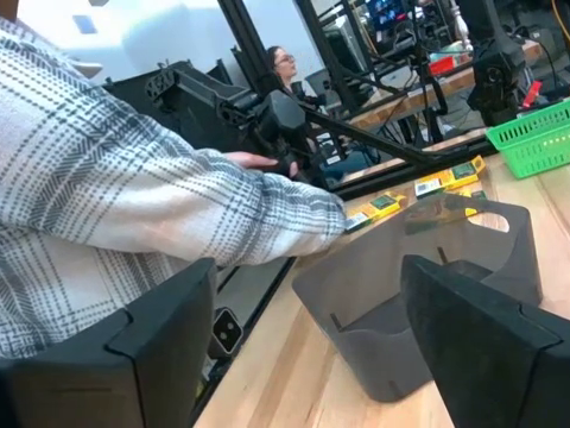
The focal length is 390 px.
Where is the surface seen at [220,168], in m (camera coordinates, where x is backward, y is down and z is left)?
(-0.415, -0.049, 0.070)

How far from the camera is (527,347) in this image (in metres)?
0.063

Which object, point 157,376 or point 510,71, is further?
point 510,71

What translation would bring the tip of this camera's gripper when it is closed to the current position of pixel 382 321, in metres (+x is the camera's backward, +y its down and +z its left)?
(-0.294, 0.094, -0.093)

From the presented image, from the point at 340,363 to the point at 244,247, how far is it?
15.5 cm

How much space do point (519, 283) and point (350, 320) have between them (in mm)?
171

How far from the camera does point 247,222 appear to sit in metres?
0.420

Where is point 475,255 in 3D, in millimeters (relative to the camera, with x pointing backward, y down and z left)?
(-405, 43, -200)

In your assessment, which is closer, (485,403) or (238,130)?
(485,403)

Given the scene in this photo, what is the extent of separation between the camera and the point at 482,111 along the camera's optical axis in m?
0.656

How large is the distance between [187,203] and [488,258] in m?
0.308

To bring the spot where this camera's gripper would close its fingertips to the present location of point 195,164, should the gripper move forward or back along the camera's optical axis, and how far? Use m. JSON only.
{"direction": "forward", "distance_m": 0.283}

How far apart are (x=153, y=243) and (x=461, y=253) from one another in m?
0.326

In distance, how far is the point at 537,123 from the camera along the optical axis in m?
0.593

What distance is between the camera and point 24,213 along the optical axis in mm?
343

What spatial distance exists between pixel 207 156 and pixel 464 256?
0.983 feet

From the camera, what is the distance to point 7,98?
32.0 cm

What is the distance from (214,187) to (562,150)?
1.493ft

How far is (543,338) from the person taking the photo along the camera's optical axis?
6.4 centimetres

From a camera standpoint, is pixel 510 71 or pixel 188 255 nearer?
pixel 188 255

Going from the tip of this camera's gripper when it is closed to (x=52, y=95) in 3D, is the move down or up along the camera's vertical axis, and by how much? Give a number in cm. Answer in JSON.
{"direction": "up", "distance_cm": 12.4}

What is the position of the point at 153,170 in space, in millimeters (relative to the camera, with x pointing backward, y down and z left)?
(-365, -41, 125)

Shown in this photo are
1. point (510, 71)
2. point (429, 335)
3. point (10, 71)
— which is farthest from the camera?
point (510, 71)

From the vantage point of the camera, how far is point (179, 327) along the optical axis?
0.229 feet

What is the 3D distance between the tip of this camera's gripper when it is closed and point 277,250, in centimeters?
35.0

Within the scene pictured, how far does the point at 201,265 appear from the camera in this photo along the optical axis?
98mm

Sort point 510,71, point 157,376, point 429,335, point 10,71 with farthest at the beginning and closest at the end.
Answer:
point 510,71
point 10,71
point 429,335
point 157,376
